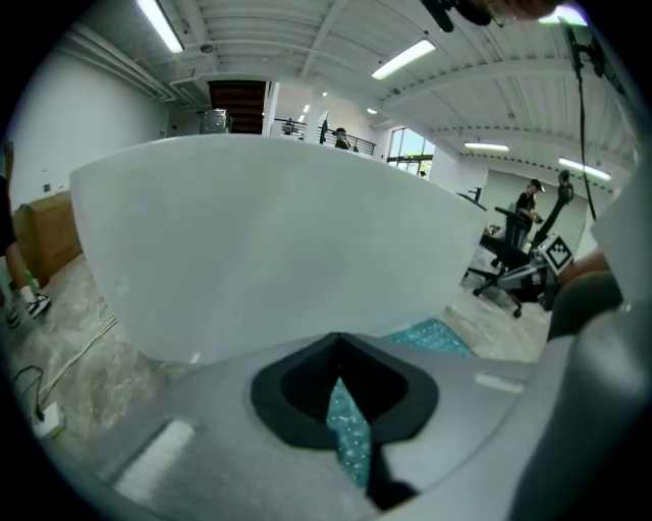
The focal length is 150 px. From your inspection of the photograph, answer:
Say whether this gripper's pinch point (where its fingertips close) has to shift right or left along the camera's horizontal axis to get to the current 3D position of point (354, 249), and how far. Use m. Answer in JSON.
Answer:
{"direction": "right", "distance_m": 0.035}

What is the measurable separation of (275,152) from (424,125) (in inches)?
208.12

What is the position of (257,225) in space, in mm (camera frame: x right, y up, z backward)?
(-130, 56, -243)

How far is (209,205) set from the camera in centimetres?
20.0

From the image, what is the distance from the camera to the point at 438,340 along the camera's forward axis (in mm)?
531

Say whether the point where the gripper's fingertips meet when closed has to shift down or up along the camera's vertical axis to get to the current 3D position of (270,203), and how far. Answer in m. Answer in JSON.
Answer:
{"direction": "up", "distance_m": 0.144}

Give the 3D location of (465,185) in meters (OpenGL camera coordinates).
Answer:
(4.643, 2.579, -4.206)

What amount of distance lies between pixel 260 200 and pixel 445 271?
2.187 feet

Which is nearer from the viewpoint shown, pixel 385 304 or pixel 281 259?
pixel 281 259

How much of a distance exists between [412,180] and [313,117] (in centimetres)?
339.8

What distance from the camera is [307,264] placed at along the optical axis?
30.9 centimetres

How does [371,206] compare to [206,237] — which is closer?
[206,237]

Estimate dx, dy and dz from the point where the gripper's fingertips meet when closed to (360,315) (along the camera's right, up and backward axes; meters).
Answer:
(0.070, -0.121, -0.335)

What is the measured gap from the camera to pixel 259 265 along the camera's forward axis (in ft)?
0.897

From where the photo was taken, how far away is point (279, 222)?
25.5cm

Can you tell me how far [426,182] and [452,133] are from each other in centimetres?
488.6

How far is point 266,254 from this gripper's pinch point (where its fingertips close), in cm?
21.6

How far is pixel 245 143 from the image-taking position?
0.182 m

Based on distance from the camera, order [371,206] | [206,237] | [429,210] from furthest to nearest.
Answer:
1. [429,210]
2. [371,206]
3. [206,237]

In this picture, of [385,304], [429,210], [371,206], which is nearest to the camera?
[371,206]

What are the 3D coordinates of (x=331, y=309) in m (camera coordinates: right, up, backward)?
(-0.007, -0.135, -0.390)

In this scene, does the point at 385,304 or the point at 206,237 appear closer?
the point at 206,237

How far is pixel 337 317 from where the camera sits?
412mm

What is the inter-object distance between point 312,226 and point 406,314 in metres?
0.511

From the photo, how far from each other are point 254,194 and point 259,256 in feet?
0.361

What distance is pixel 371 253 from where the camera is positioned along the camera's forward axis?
1.171 feet

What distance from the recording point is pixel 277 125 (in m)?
3.375
